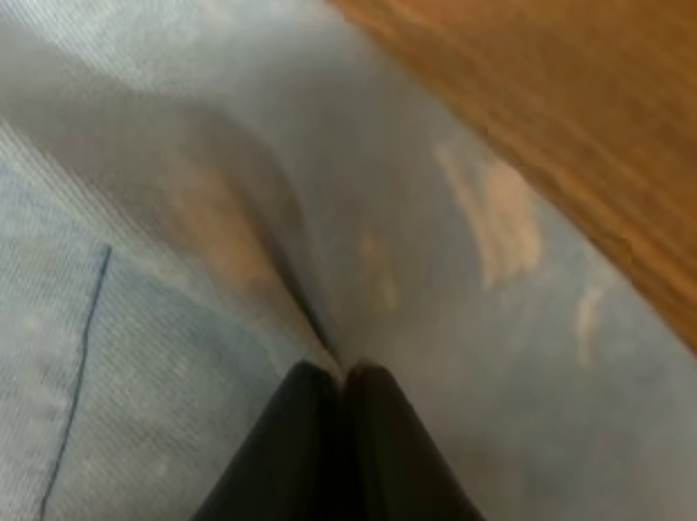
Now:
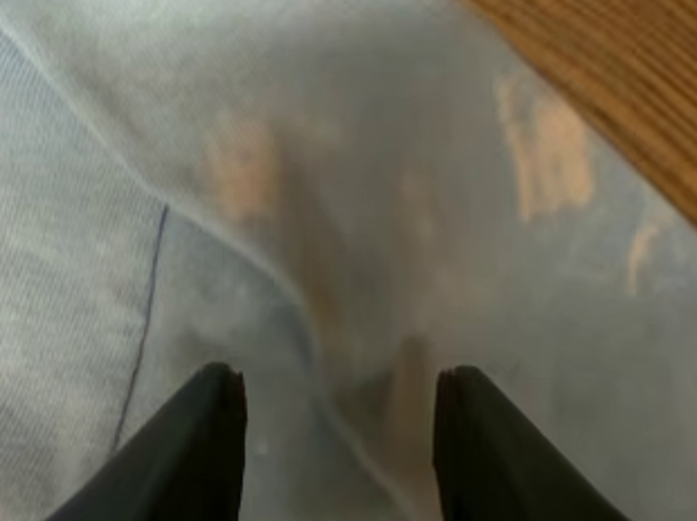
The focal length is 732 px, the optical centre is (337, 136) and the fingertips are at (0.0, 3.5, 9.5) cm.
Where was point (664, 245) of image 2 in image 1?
[610, 309]
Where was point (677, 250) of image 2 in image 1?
[623, 314]
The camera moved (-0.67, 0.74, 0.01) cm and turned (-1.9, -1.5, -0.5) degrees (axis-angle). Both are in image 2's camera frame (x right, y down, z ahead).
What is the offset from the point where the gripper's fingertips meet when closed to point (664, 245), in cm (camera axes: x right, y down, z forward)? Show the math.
Same point in image 1: (610, 309)
Lens distortion: small
With the camera's turn undone = (610, 309) rotated by (1.9, 1.5, 0.5) degrees = (629, 288)
Shift in y = 288 - 245 = 43 px
Pixels from centre = 288 - 136 = 152 px
Depth = (focal length · move down - pixels from centre · move ahead) / shift = (732 · 0.74 - 152 · 0.01) / 43 = (541.68 - 1.52) / 43 = 540.16 / 43 = 12.6 cm
Right of the camera = (x - centre x) · depth / focal length = (664 - 337) · 12.6 / 732 = 5.6 cm
Down from the camera = (y - centre y) · depth / focal length = (245 - 136) · 12.6 / 732 = 1.9 cm
Offset = (right, down, depth) - fingertips = (5.6, 1.9, 12.6) - (0.0, 3.5, 9.5) = (5.6, -1.6, 3.1) cm
Between the fingers? no
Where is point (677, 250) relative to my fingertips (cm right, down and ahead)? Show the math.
Same point in image 1: (623, 314)
Lens distortion: small
With the camera's turn undone = (623, 314) rotated by (1.9, 1.5, 0.5) degrees = (642, 293)
Shift in y = 293 - 250 = 43 px
Pixels from centre = 293 - 136 = 157 px
Depth = (focal length · move down - pixels from centre · move ahead) / shift = (732 · 0.74 - 157 · 0.01) / 43 = (541.68 - 1.57) / 43 = 540.11 / 43 = 12.6 cm
Right of the camera = (x - centre x) · depth / focal length = (677 - 337) · 12.6 / 732 = 5.9 cm
Down from the camera = (y - centre y) · depth / focal length = (250 - 136) · 12.6 / 732 = 2.0 cm
Offset = (right, down, depth) - fingertips = (5.9, 2.0, 12.6) - (0.0, 3.5, 9.5) = (5.9, -1.5, 3.1) cm
Between the fingers? no
